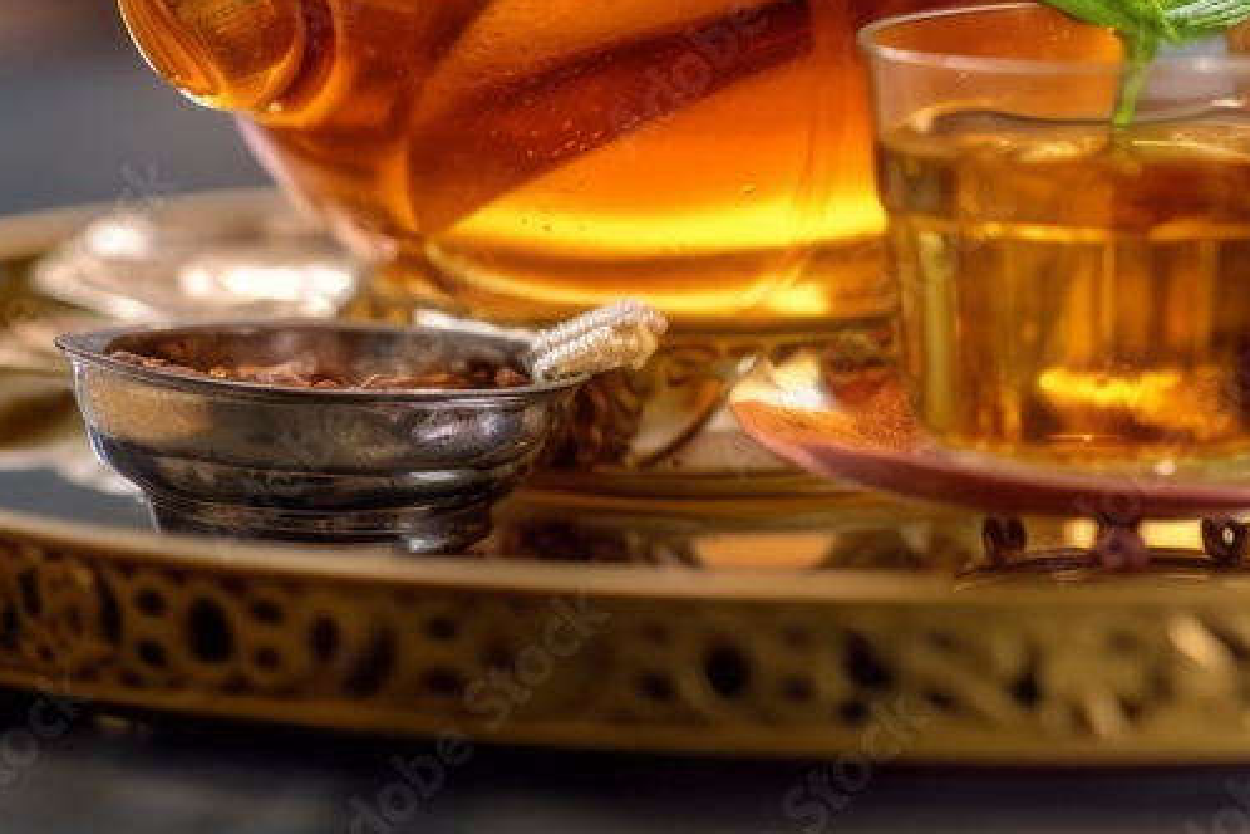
Relative to the camera, the small metal bowl sits at a depth of 728 mm.
From the viewpoint of this photo, the copper saucer at <1012, 486> is 692 mm away.
The distance from the camera to the small tea glass at <1108, 227> is 707 mm.
Measured from the camera, the spot at pixel <864, 345> is 811 mm away.
The vector from the small tea glass at <1108, 227> to the spot at pixel <571, 204> has a length of 114 mm.
As far as I can tell, the spot at pixel <239, 428> is 731 mm from the camera.
Measured from the camera, the spot at pixel <1228, 139> is 712 mm away.
